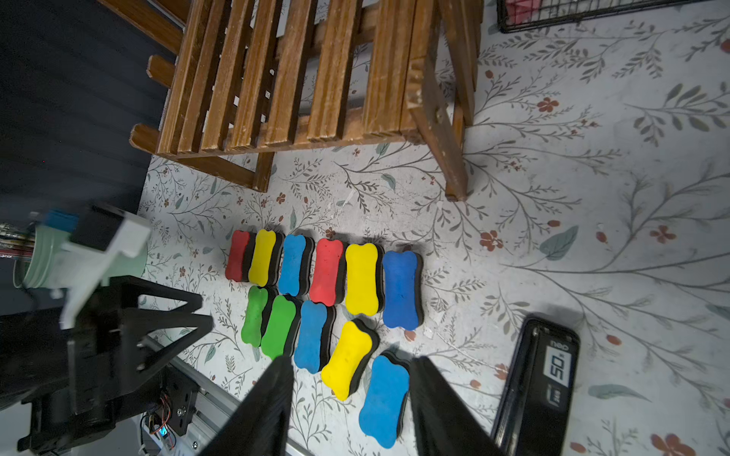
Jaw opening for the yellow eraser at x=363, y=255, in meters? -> 0.038 metres.
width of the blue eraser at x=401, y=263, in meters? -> 0.034 metres.
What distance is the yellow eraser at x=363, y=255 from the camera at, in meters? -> 0.281 metres.
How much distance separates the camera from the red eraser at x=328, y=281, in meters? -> 0.297 metres.
